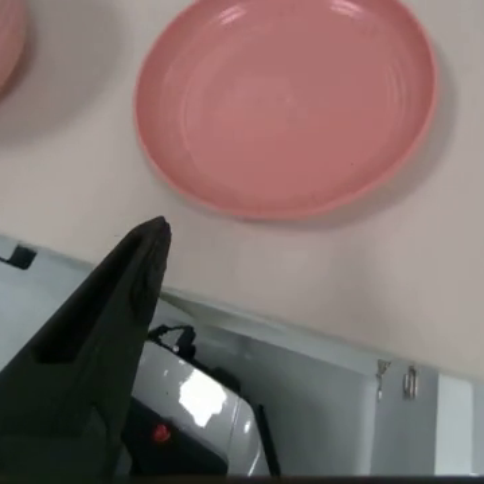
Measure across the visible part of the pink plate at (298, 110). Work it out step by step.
Real size ~ 16.5 cm
Endpoints: (136, 110), (433, 110)
Size in pixels = 433 - 136 = 297 px
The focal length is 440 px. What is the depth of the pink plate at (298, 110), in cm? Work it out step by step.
Distance = focal length * real size / size in pixels = 440 * 16.5 / 297 = 24.4 cm
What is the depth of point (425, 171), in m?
0.232
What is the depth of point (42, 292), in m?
1.112
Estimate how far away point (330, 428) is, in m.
0.900
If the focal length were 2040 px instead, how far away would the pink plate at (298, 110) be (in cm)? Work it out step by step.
Distance = focal length * real size / size in pixels = 2040 * 16.5 / 297 = 113.3 cm
